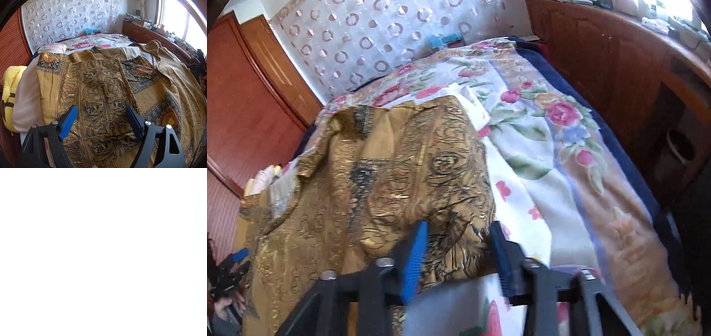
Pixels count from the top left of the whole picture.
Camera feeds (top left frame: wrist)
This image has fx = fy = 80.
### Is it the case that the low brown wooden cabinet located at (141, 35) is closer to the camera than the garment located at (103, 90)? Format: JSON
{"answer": false}

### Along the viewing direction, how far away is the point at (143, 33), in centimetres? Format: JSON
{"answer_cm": 113.1}

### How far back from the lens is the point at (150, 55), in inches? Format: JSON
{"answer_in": 8.6}

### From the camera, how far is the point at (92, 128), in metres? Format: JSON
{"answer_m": 0.099}

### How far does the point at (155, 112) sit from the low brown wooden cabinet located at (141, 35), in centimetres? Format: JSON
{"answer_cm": 171.8}

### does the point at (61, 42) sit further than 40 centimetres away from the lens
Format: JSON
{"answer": true}

